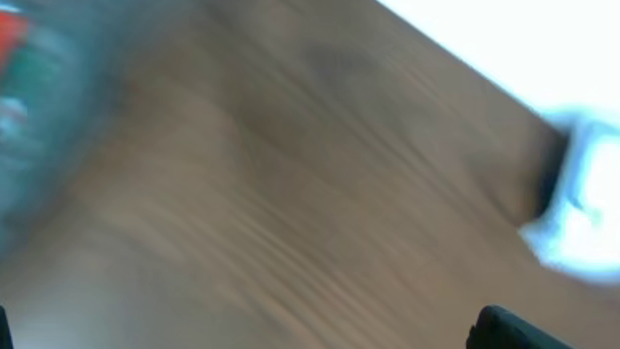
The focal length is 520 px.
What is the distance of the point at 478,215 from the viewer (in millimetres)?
562

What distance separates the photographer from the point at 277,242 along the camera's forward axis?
0.485 meters

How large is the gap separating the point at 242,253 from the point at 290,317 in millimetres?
71

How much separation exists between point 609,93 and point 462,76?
0.136 meters

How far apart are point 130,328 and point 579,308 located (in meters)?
0.447

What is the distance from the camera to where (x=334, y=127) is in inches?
20.89

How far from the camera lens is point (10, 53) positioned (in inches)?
15.05

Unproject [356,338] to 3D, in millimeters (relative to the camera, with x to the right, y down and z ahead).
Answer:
(40, 149, 490)

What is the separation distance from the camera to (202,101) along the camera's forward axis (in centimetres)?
49.1

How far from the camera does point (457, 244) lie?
54.6cm

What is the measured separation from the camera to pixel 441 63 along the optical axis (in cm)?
59.1

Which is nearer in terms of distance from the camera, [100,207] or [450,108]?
[100,207]

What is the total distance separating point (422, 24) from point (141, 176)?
343 mm

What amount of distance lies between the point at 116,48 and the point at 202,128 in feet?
0.370

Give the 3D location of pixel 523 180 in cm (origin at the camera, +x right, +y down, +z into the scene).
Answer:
(22.3, 0.5, 59.0)

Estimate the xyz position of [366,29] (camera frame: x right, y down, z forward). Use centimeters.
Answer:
(5.9, -15.7, 56.9)

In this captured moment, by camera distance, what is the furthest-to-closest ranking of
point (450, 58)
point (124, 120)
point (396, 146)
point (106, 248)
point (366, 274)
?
point (450, 58), point (396, 146), point (366, 274), point (124, 120), point (106, 248)

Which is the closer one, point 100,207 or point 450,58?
point 100,207

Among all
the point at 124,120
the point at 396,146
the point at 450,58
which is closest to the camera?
the point at 124,120

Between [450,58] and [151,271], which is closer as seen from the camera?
[151,271]

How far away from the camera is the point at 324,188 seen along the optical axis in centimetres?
51.2

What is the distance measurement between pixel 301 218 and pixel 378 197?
8.3 cm

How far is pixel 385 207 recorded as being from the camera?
20.81 inches
